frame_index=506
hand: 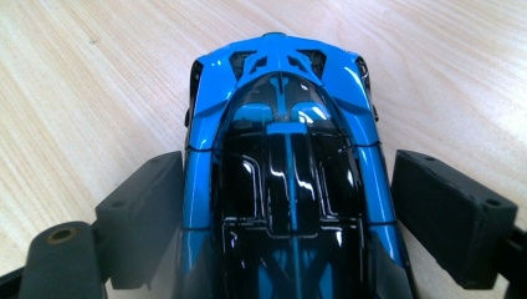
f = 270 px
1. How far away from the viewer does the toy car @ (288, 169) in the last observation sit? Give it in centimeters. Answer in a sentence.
Seen from the camera, the toy car @ (288, 169) in the last observation lies at a depth of 7.0 centimeters.
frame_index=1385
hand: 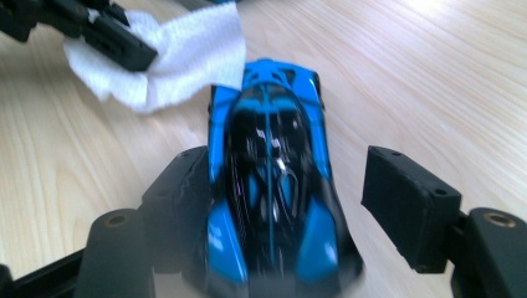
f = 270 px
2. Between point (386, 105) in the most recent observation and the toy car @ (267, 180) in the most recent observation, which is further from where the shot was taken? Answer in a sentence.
Ranking the toy car @ (267, 180) in the most recent observation and point (386, 105) in the most recent observation by depth, the farther comes out as point (386, 105) in the most recent observation.
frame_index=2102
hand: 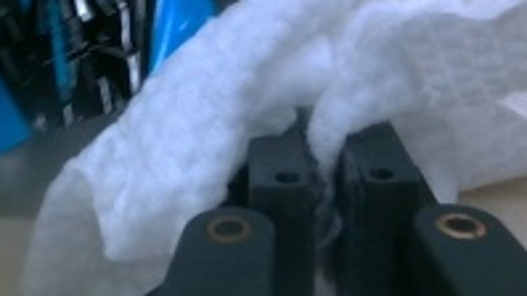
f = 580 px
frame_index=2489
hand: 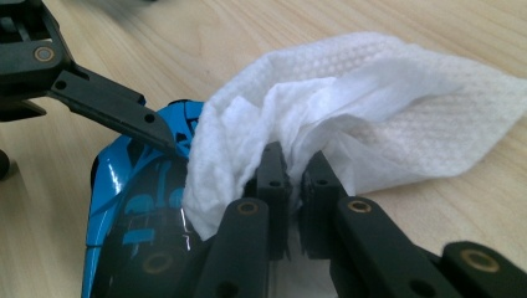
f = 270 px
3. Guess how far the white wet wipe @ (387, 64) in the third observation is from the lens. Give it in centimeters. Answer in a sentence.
The white wet wipe @ (387, 64) in the third observation appears at a camera distance of 8.2 centimeters.
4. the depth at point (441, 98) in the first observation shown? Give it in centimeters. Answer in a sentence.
The picture puts point (441, 98) in the first observation shown at a depth of 12.3 centimeters.
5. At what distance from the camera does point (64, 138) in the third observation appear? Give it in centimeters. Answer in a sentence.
Point (64, 138) in the third observation has a depth from the camera of 8.9 centimeters.
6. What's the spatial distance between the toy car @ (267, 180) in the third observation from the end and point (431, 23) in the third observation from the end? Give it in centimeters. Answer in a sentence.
The estimated distance from point (431, 23) in the third observation from the end to the toy car @ (267, 180) in the third observation from the end is 21.8 centimeters.
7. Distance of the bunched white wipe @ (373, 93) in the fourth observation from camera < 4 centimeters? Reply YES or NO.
NO
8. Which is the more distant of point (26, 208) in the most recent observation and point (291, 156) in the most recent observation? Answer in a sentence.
When point (26, 208) in the most recent observation and point (291, 156) in the most recent observation are compared by camera distance, the farther is point (26, 208) in the most recent observation.
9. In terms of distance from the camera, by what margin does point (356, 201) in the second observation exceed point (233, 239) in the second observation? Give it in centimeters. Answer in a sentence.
Along the depth axis, point (356, 201) in the second observation lies beyond point (233, 239) in the second observation by 3.7 centimeters.
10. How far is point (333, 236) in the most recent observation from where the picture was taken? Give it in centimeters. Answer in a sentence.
Measured from the camera, point (333, 236) in the most recent observation is 6.7 centimeters away.
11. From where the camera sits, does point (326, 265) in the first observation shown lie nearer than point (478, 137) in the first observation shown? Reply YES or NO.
YES
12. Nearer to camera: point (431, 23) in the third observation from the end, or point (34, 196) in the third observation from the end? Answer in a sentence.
Comparing how far point (431, 23) in the third observation from the end and point (34, 196) in the third observation from the end are from the camera, the nearer is point (34, 196) in the third observation from the end.
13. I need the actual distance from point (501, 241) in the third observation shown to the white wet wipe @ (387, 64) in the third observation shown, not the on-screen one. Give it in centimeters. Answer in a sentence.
A string stretched from point (501, 241) in the third observation shown to the white wet wipe @ (387, 64) in the third observation shown would measure 3.0 centimeters.
